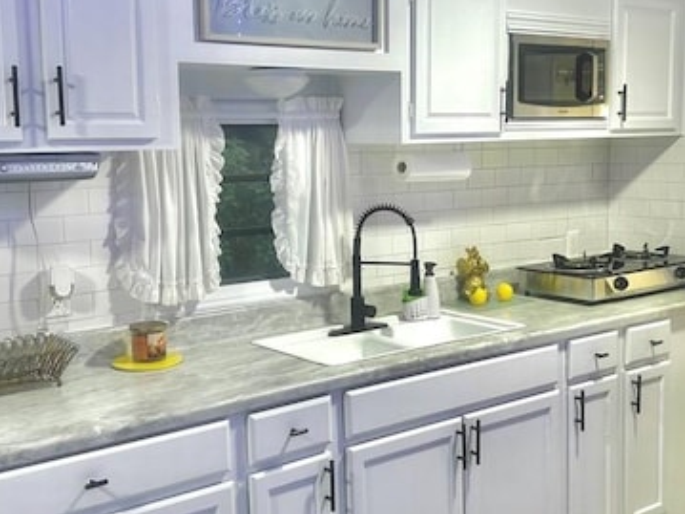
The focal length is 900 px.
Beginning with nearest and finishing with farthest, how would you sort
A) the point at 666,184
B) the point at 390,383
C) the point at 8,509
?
1. the point at 8,509
2. the point at 390,383
3. the point at 666,184

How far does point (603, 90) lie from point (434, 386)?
1.52 metres

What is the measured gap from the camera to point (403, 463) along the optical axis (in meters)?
2.76

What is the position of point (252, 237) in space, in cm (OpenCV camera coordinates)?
(-32, -7, 321)

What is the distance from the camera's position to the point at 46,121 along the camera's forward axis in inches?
91.6

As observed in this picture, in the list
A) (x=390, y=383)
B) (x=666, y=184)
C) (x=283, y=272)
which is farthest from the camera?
(x=666, y=184)

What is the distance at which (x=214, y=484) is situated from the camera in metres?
2.37

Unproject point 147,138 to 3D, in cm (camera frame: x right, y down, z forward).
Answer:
(-53, -33, 249)

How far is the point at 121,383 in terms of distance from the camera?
2492 millimetres

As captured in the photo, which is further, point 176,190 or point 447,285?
point 447,285

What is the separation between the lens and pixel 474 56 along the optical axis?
3.18 metres

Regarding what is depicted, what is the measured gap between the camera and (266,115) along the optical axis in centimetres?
313

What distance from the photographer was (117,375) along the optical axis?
101 inches

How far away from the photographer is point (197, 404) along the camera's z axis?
2314mm

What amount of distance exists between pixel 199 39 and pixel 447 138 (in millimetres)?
1019

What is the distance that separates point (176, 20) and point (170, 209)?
63 centimetres

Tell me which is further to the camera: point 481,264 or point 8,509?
point 481,264

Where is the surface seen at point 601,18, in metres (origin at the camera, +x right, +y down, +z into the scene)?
(1.03, -0.95, 3.54)

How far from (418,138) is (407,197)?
1.49 feet

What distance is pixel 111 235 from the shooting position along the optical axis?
283cm

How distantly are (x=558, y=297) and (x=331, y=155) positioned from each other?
111 centimetres

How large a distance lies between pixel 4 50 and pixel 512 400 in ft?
6.20

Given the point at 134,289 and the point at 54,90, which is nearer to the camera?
the point at 54,90
